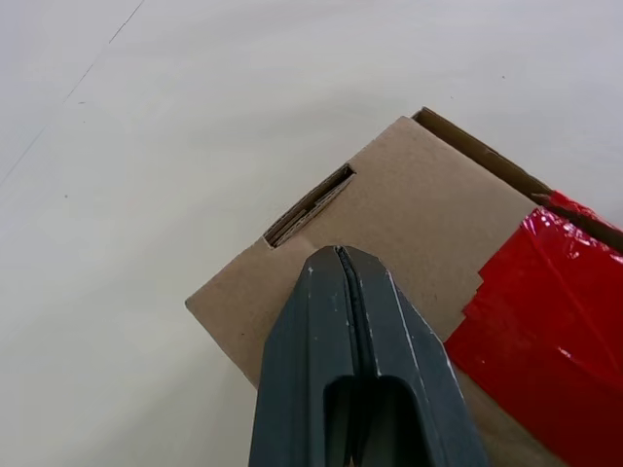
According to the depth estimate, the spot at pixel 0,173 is 22.1 cm from the camera.
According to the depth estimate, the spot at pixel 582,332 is 8.7 cm from the camera.
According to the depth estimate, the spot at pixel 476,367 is 8.8 cm from the camera.
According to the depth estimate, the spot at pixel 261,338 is 9.5 cm from the camera.
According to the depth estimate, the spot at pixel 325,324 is 6.2 cm from the camera.
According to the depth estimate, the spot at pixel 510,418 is 8.3 cm from the camera.
